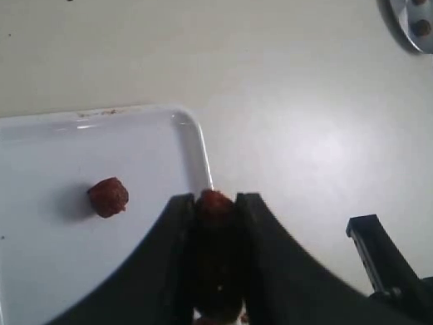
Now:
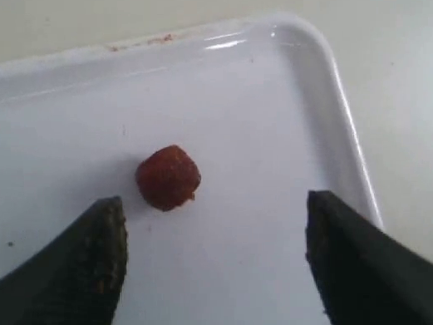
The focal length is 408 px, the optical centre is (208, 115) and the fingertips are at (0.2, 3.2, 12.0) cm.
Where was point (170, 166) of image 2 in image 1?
[115, 189]
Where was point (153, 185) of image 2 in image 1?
[104, 199]
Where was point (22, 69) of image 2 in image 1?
[25, 123]
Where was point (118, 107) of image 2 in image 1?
[79, 152]
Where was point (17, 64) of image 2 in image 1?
[22, 119]
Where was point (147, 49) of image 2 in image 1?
[101, 117]
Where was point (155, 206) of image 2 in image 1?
[100, 214]
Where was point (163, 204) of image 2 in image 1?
[107, 213]
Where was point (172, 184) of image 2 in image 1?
[116, 199]
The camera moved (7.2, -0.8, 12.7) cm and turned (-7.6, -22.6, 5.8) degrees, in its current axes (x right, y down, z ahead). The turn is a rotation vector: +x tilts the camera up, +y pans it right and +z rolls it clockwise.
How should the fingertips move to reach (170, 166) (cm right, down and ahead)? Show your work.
In image 1: (115, 189)
Lens distortion: small
Corrected for the turn = (115, 189) rotated by (7.6, 22.6, -5.8) degrees = (283, 134)
Shift in x = 283 - 170 = 113 px
Pixels from centre = 283 - 208 = 75 px
Depth = (focal length × move right - pixels from centre × move ahead) / shift = (408 × 7.2 - 75 × 12.7) / 113 = (2937.6 - 952.5) / 113 = 1985.1 / 113 = 17.6 cm
Right of the camera = (x - centre x) × depth / focal length = (170 - 208) × 17.6 / 408 = -1.6 cm
Down from the camera = (y - centre y) × depth / focal length = (166 - 115) × 17.6 / 408 = 2.2 cm
Offset = (right, down, depth) - fingertips = (-1.6, 2.2, 17.6) - (0.2, 3.2, 12.0) = (-1.8, -1.0, 5.6) cm
Is that point where the fingertips would close? no
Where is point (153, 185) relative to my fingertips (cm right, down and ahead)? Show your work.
In image 1: (104, 199)
Lens distortion: small
Corrected for the turn = (104, 199) rotated by (7.6, 22.6, -5.8) degrees = (274, 144)
Shift in x = 274 - 153 = 121 px
Pixels from centre = 274 - 208 = 66 px
Depth = (focal length × move right - pixels from centre × move ahead) / shift = (408 × 7.2 - 66 × 12.7) / 121 = (2937.6 - 838.2) / 121 = 2099.4 / 121 = 17.4 cm
Right of the camera = (x - centre x) × depth / focal length = (153 - 208) × 17.4 / 408 = -2.3 cm
Down from the camera = (y - centre y) × depth / focal length = (185 - 115) × 17.4 / 408 = 3.0 cm
Offset = (right, down, depth) - fingertips = (-2.3, 3.0, 17.4) - (0.2, 3.2, 12.0) = (-2.5, -0.2, 5.4) cm
Is that point where the fingertips would close? no
